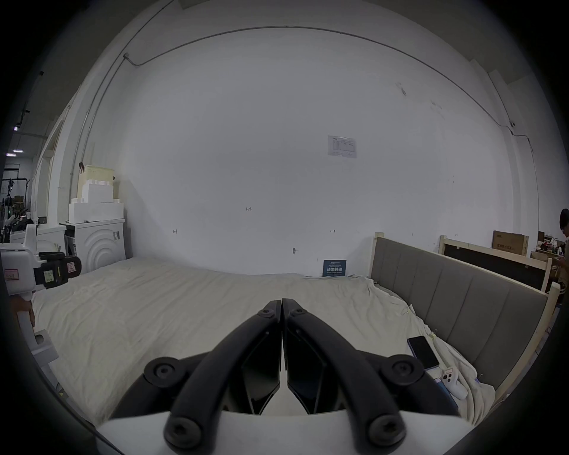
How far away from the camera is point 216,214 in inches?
47.18

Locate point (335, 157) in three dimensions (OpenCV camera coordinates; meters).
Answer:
(0.380, -0.525, 1.146)

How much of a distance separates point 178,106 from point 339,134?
149.5 cm

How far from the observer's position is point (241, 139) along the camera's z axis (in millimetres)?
1143

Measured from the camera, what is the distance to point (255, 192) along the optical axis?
1180mm

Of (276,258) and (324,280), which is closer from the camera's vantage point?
(324,280)

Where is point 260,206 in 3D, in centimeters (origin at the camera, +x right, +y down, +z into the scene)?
(-17.2, -15.7, 118.8)

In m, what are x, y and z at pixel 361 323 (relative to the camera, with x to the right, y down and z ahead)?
(0.320, 0.396, 0.582)

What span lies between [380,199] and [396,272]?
62.1 centimetres

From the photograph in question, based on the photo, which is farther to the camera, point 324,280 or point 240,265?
point 240,265

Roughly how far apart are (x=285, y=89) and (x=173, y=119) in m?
1.054

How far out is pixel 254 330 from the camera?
6.9 cm

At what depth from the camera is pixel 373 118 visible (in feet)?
3.615

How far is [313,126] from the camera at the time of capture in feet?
3.692

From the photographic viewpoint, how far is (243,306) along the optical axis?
0.720 m

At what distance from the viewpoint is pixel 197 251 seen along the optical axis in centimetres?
122.5

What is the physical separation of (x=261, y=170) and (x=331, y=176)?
1.681ft

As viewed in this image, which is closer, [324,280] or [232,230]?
[324,280]

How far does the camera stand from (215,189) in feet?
3.876

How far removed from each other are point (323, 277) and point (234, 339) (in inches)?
44.72

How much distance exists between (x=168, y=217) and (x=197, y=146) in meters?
0.640
